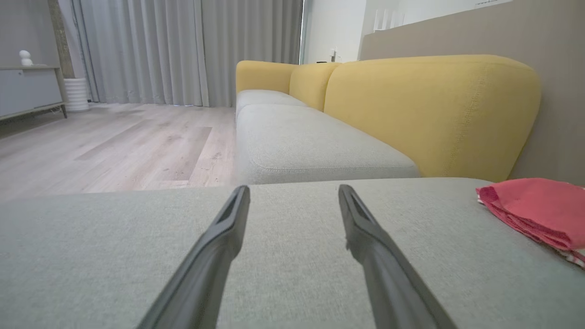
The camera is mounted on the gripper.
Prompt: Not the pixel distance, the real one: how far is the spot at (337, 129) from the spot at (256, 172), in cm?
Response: 45.4 cm

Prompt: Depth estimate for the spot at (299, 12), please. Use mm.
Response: 3163 mm

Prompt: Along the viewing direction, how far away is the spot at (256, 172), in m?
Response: 0.587 m

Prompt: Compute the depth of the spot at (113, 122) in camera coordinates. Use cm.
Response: 212.8 cm

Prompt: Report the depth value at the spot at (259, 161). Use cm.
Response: 60.8 cm

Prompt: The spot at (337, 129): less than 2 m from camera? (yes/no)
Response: yes

